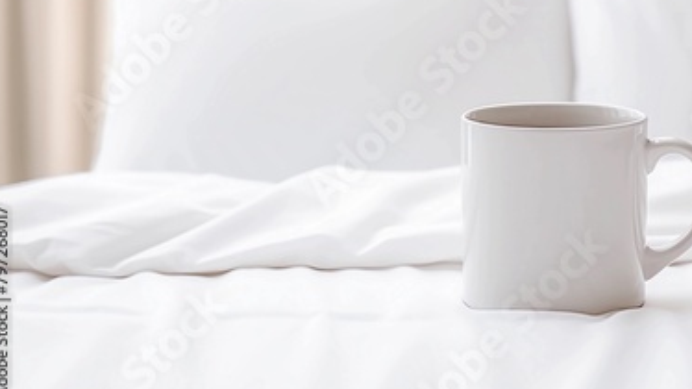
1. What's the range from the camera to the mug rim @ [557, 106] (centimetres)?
83
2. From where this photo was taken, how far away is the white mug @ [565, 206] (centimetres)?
77
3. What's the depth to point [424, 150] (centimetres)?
119
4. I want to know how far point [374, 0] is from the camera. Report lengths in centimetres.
123
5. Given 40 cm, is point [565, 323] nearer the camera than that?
No.
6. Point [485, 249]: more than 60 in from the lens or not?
No.
